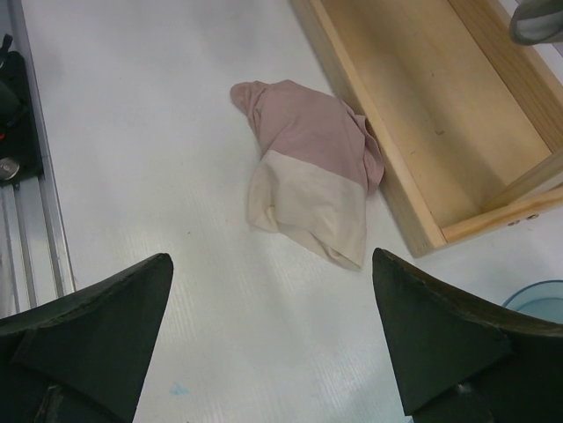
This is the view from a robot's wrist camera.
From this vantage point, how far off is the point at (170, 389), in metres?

0.344 metres

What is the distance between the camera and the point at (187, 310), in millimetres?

369 millimetres

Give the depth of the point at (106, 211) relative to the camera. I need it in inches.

16.0 inches

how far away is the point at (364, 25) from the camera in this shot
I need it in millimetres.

496 millimetres

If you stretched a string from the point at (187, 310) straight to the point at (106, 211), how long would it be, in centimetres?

15.4 centimetres

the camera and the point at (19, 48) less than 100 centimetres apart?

yes

